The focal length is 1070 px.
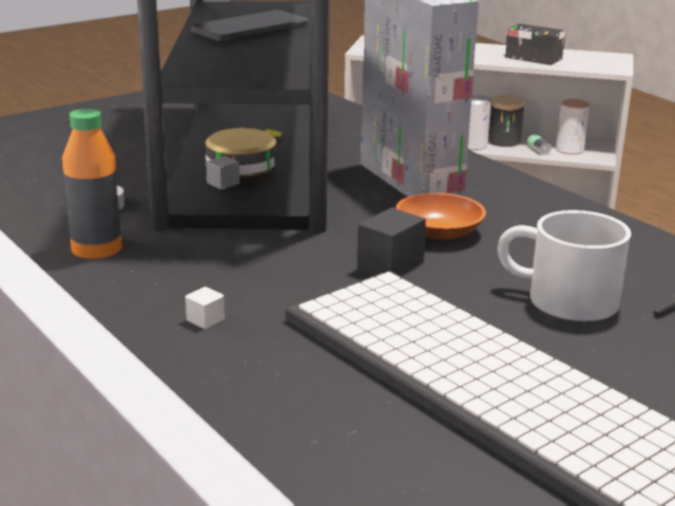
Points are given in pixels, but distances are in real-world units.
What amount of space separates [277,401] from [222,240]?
31.9 cm

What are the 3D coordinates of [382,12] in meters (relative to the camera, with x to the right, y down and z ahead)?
(0.052, -0.280, 1.250)

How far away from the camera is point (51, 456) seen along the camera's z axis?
1.425ft

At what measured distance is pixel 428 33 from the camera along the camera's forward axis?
3.827 ft

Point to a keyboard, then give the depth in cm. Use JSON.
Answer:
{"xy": [524, 400], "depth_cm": 85.4}

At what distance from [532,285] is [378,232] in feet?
0.517

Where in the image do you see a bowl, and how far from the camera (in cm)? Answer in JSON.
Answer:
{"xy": [444, 214], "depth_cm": 121.1}

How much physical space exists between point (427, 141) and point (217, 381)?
44.2 cm

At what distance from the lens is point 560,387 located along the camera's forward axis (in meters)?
0.871

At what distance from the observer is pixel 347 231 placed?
3.881 feet

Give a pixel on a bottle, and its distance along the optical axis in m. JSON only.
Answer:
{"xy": [91, 188], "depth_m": 1.077}

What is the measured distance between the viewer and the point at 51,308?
41.9cm

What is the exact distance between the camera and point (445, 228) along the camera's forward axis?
1132 millimetres

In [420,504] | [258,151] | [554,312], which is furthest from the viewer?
[258,151]

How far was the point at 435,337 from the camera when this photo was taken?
940 millimetres

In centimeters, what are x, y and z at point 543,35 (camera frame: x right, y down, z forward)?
(47.5, -50.2, 249.0)

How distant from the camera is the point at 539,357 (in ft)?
2.994

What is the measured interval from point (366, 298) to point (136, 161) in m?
0.489

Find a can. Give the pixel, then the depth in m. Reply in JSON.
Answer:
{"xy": [244, 150], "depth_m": 1.266}

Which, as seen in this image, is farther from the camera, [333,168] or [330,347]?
[333,168]

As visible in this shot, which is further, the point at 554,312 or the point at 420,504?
the point at 554,312
